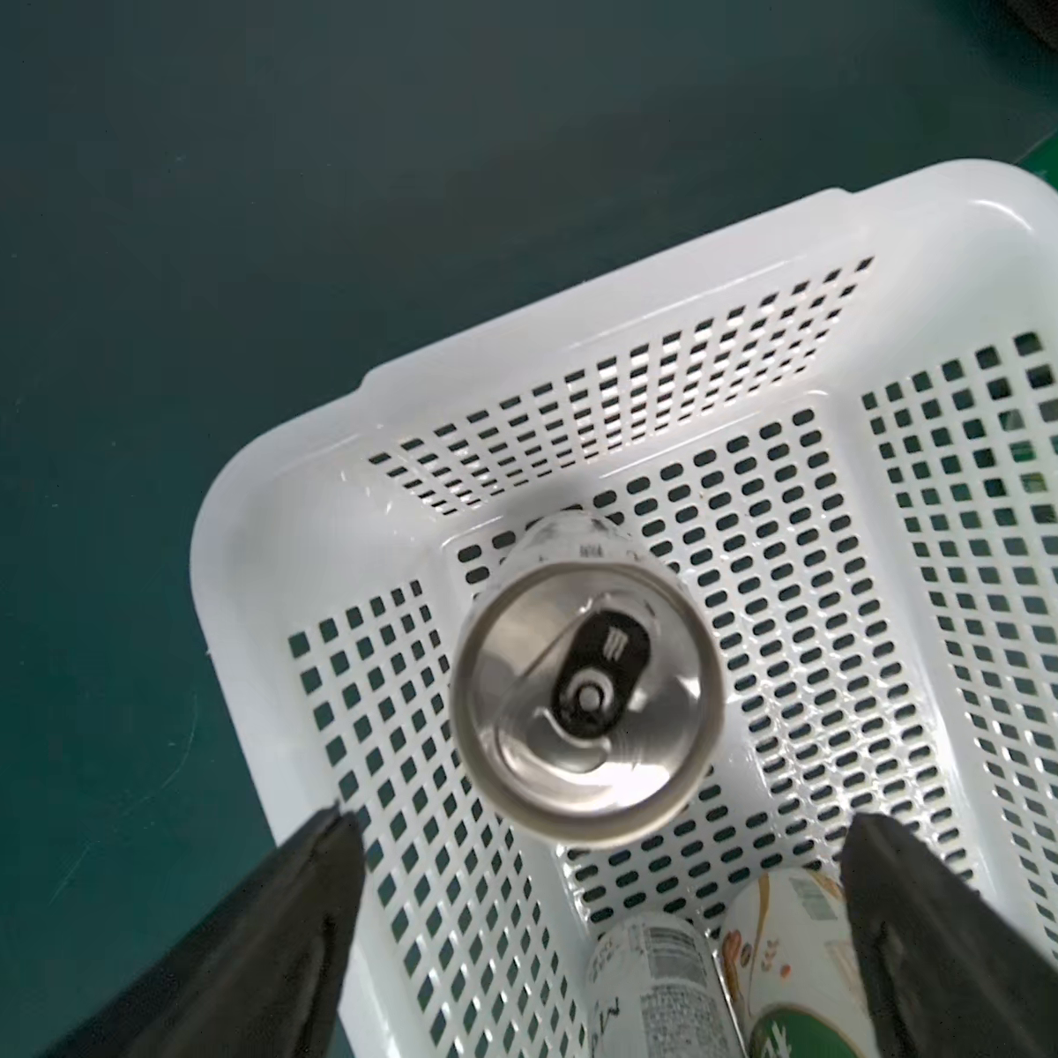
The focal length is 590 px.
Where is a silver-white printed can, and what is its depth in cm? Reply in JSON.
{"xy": [656, 997], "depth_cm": 21.5}
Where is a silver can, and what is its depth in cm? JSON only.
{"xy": [586, 696], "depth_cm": 11.8}
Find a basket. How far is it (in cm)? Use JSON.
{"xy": [845, 402], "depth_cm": 25.3}
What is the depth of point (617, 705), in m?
0.118
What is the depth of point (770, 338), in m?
0.200
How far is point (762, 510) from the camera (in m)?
0.263
